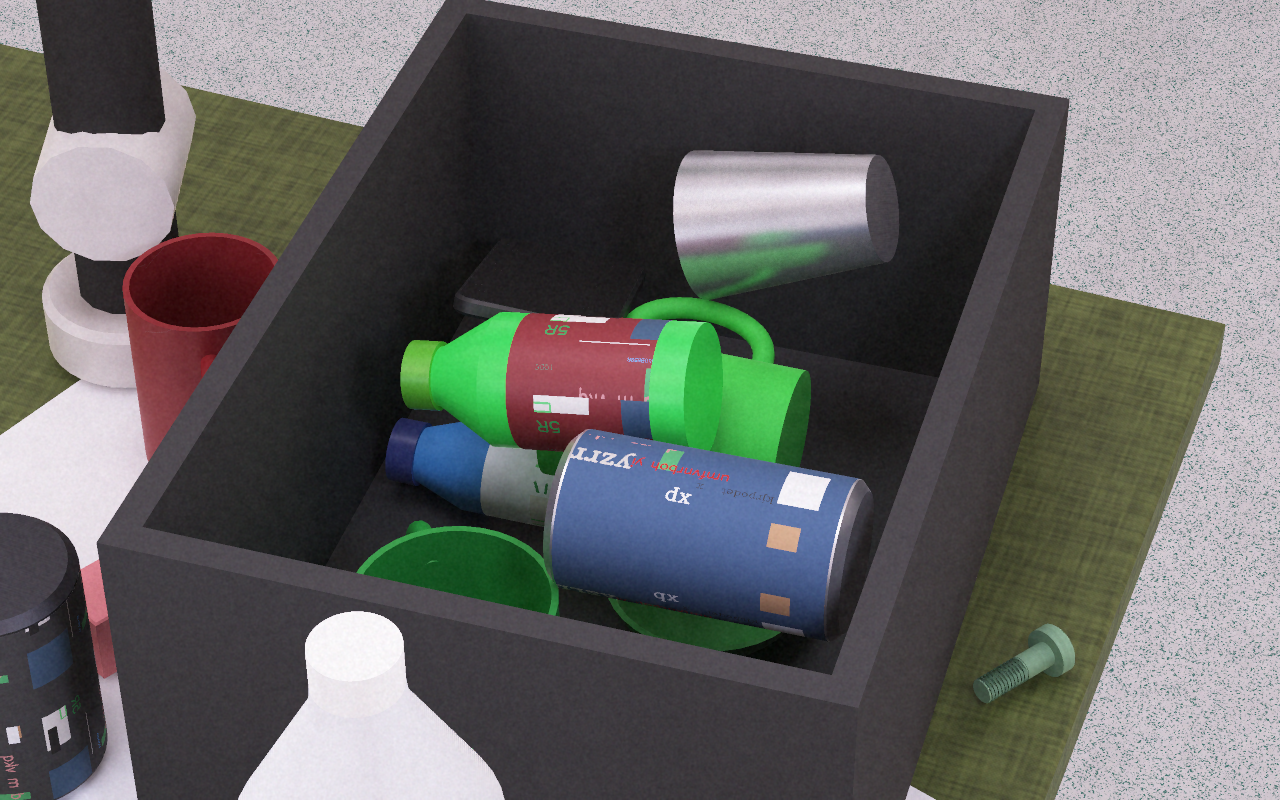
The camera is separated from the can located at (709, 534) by one hundred twenty centimetres.
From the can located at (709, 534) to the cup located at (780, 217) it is twenty-one centimetres.
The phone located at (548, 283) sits one hundred forty centimetres from the camera.
